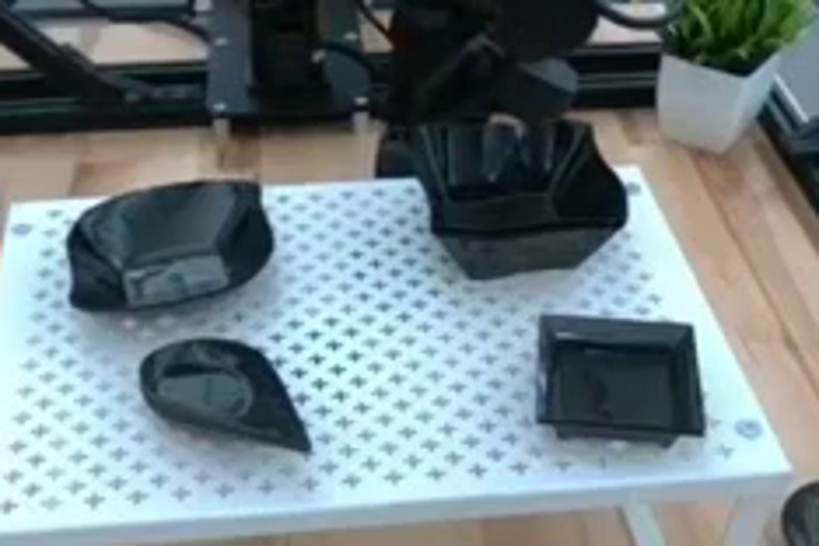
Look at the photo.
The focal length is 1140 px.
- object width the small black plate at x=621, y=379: 61 millimeters
